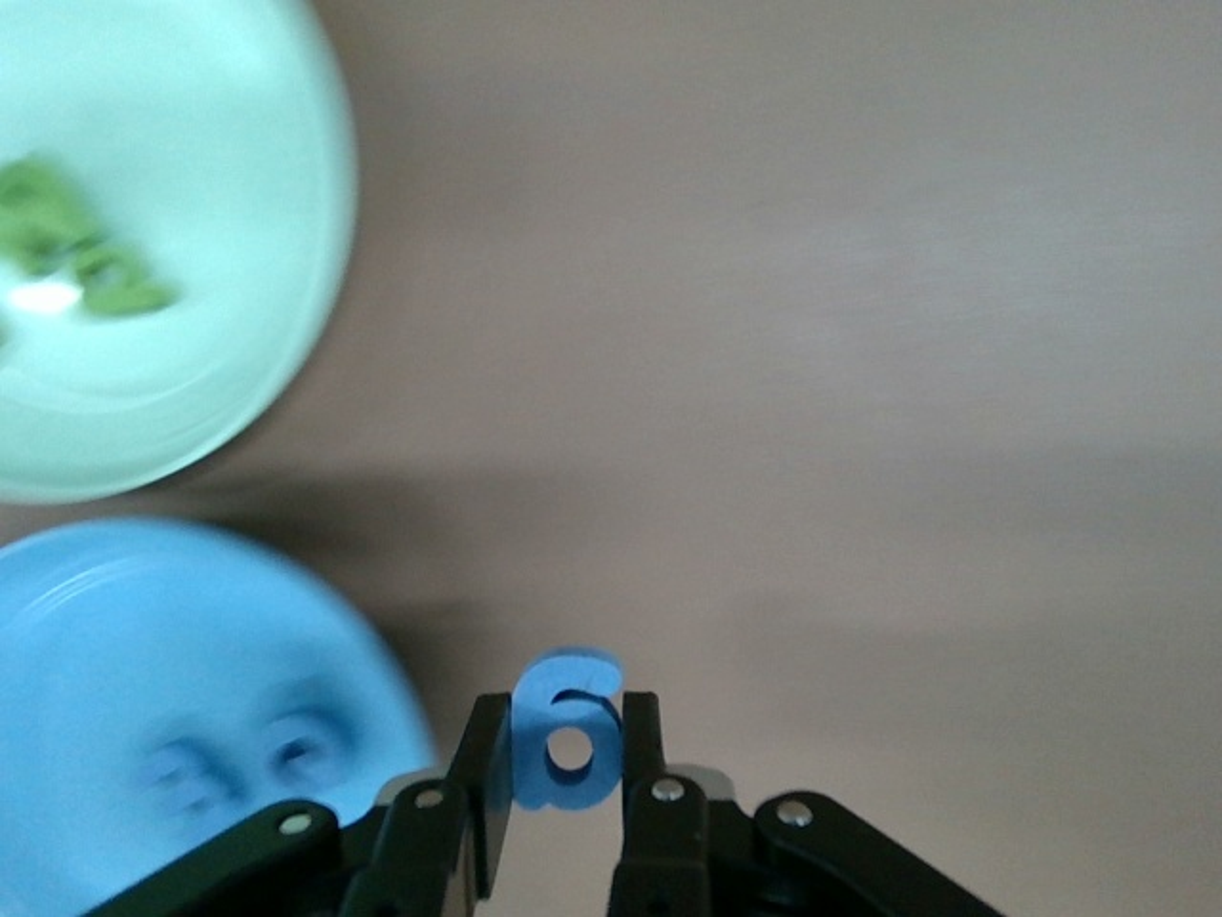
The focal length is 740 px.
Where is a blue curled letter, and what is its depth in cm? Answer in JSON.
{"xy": [566, 688], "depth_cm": 14.4}
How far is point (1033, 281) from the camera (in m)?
0.25
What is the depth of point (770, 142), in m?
0.25
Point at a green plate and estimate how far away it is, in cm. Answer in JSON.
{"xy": [193, 119], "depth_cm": 25.1}
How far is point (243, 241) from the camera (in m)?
0.25
